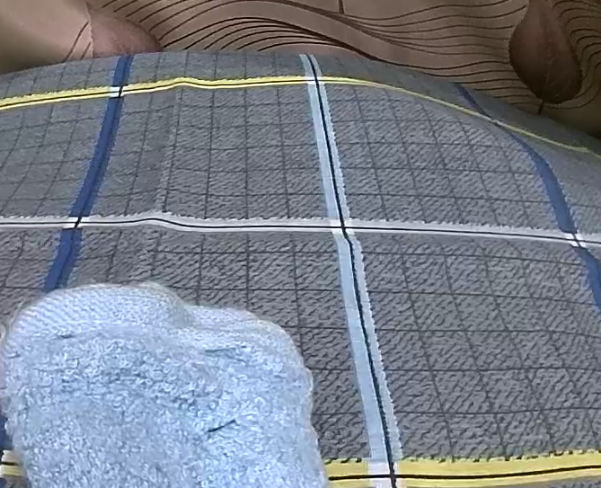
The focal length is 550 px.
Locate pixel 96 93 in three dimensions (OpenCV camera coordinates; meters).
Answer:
(-0.108, -0.089, 0.288)

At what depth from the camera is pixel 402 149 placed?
10.21 inches

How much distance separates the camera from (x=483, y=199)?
0.783 feet

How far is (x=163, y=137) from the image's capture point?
25.9cm

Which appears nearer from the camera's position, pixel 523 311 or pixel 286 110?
pixel 523 311

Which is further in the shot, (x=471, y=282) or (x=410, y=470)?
(x=471, y=282)

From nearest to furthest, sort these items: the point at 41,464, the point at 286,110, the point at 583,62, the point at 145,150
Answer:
1. the point at 41,464
2. the point at 145,150
3. the point at 286,110
4. the point at 583,62

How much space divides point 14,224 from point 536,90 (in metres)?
0.35

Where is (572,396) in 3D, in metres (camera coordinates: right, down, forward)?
(0.090, 0.043, 0.161)

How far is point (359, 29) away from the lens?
1.146 feet

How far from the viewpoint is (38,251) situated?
0.642 ft

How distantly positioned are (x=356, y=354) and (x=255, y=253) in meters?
0.06

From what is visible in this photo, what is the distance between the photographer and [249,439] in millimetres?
98

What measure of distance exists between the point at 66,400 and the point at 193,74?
0.24 m

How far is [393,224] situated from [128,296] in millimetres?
135

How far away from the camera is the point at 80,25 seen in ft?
1.03

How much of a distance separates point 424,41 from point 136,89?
191mm

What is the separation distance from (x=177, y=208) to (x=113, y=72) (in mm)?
132

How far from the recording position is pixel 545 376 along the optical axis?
166 mm

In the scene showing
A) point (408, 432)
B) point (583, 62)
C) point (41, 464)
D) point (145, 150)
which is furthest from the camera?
point (583, 62)

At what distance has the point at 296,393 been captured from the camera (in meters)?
0.11

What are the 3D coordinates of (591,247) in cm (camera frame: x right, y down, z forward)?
(12.9, -0.6, 22.3)

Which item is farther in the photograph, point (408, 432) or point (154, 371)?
point (408, 432)
